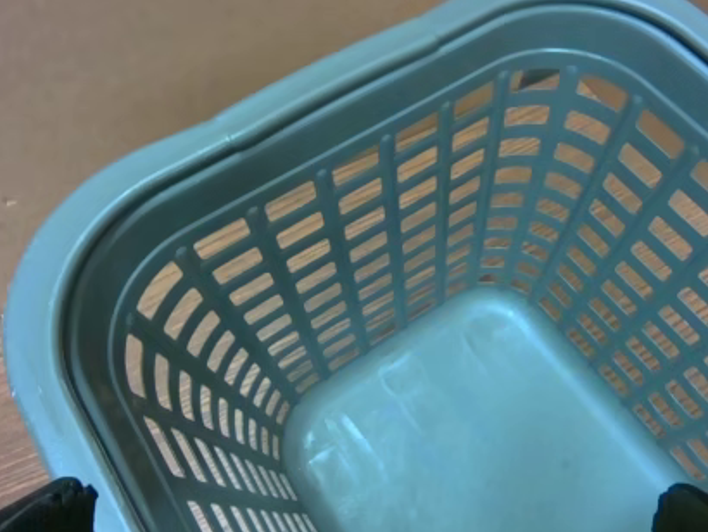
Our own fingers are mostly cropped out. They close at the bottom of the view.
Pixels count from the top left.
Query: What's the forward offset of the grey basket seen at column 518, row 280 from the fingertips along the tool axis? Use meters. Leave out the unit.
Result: 0.33
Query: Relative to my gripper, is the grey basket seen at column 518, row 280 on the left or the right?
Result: right
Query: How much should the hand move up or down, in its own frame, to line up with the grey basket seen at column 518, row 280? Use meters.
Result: 0.09 down
